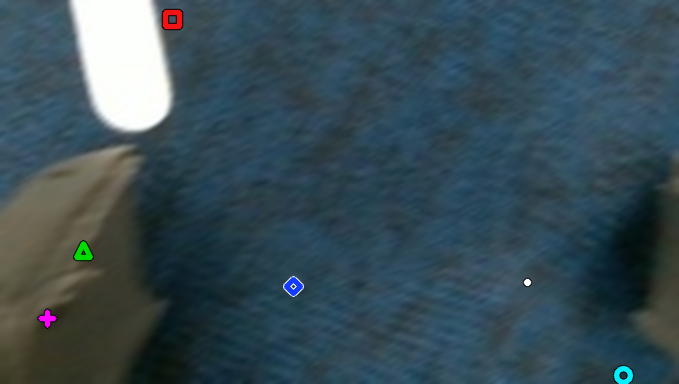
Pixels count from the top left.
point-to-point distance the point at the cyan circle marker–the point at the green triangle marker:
65 millimeters
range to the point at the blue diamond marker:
100 millimeters
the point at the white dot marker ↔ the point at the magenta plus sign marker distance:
59 millimeters
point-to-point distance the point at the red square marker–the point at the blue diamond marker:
45 millimeters
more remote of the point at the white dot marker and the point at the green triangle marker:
the point at the white dot marker
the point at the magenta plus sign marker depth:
70 millimeters
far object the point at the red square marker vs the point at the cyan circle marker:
the point at the red square marker
